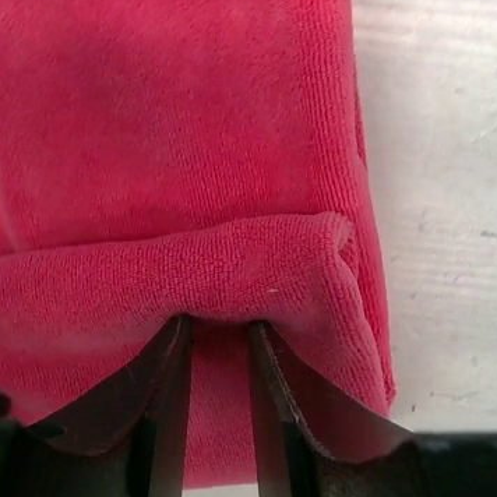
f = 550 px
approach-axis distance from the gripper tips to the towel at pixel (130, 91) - 2.3 inches.
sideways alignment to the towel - Left by 1.0 inches.
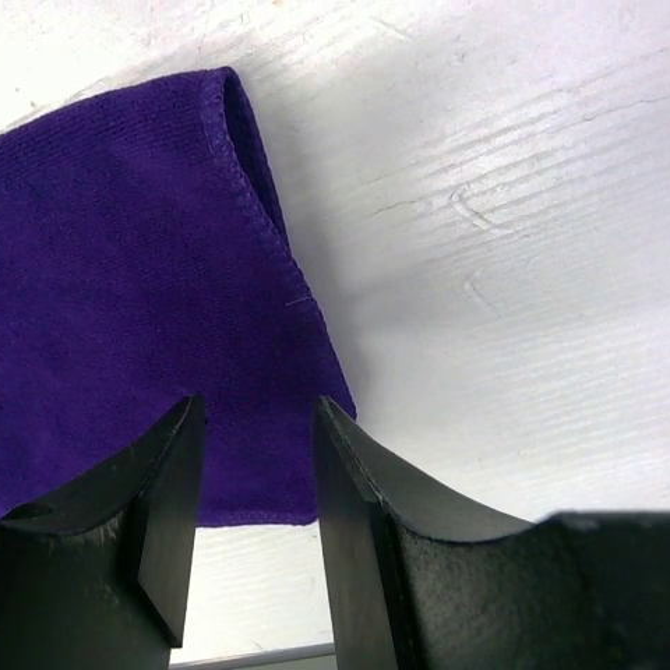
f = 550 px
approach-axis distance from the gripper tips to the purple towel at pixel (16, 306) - 1.6 inches.
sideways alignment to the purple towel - Left by 3.1 inches.
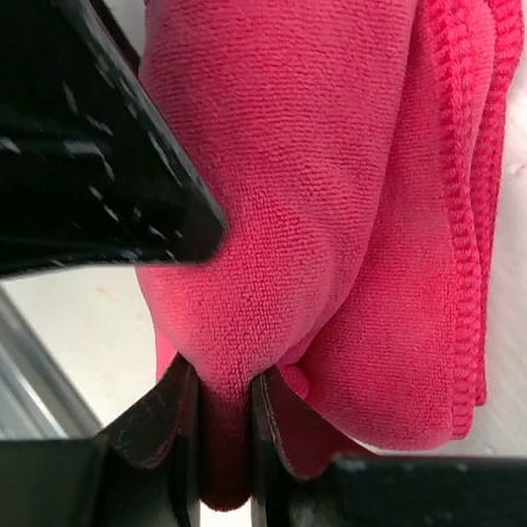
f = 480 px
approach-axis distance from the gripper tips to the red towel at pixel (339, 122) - 0.8 inches.
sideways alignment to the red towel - Right by 1.0 inches.
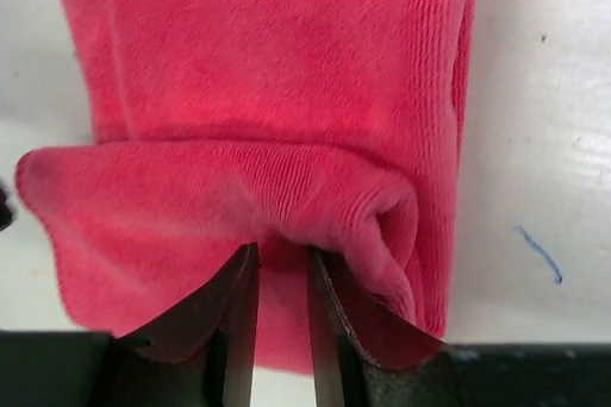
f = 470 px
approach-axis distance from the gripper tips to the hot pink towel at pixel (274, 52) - 1.6 inches.
